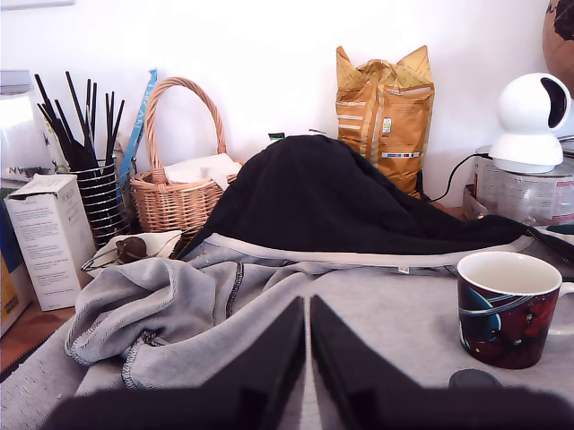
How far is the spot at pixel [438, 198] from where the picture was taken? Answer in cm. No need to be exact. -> 76 centimetres, roughly.
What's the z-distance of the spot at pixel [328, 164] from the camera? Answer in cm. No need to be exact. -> It's 54 centimetres away.
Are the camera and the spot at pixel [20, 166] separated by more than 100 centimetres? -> nope
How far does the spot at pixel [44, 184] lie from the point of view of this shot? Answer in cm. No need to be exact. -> 49 centimetres or so.
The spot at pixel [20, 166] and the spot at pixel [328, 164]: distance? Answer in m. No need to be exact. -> 0.47 metres or so.
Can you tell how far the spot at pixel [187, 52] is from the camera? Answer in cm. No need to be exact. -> 71 centimetres from the camera.
